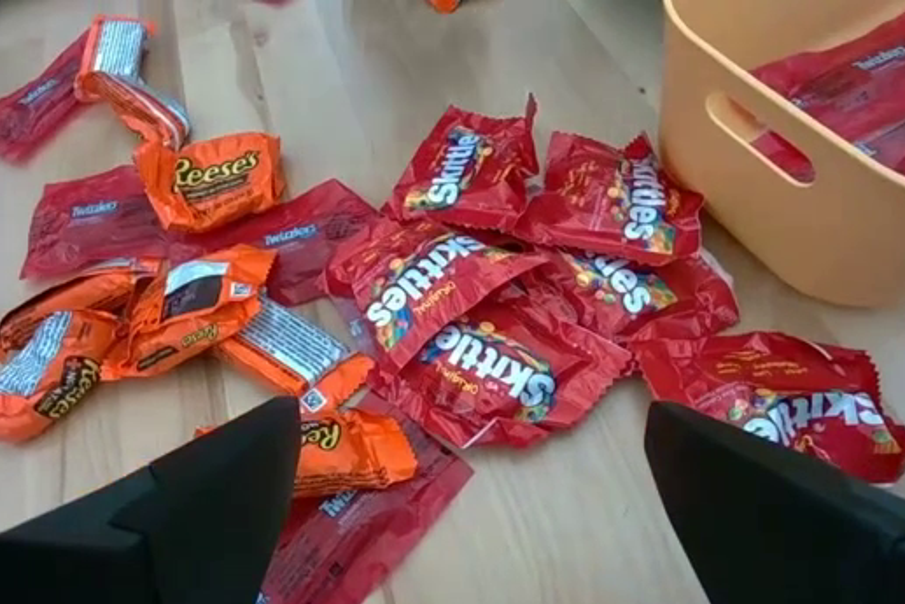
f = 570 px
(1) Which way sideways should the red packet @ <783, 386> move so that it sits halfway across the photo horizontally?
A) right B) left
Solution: B
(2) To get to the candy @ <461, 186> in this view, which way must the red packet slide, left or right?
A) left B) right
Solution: A
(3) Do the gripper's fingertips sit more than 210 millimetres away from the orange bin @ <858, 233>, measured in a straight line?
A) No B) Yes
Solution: A
